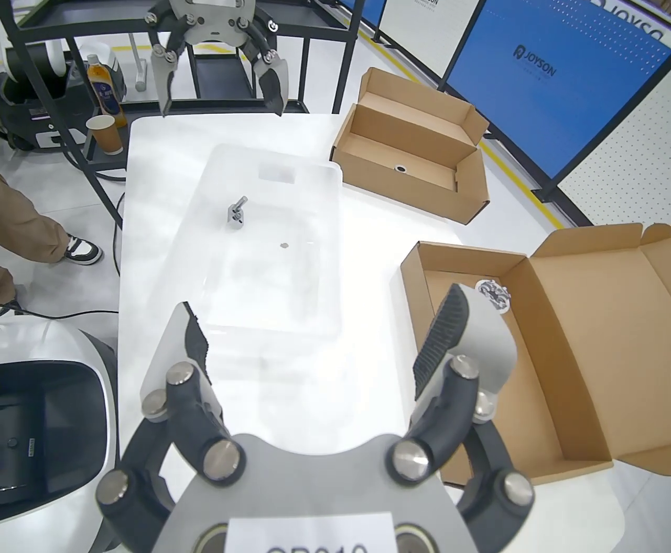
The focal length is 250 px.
> Does the gap between the lens and the bottle at (101, 89) exceed 30 cm?
A. No
B. Yes
B.
> Does the gap between the lens and the paper cup at (104, 134) exceed 30 cm?
A. No
B. Yes
B.
> Does the gap between the lens and the spot at (54, 224) exceed 210 cm?
A. Yes
B. No
B.
> Does the gap between the lens and the spot at (435, 406) exceed 4 cm?
A. No
B. Yes
B.
> Does the gap between the lens and the small metal bracket at (237, 213) exceed 26 cm?
A. Yes
B. No
A.
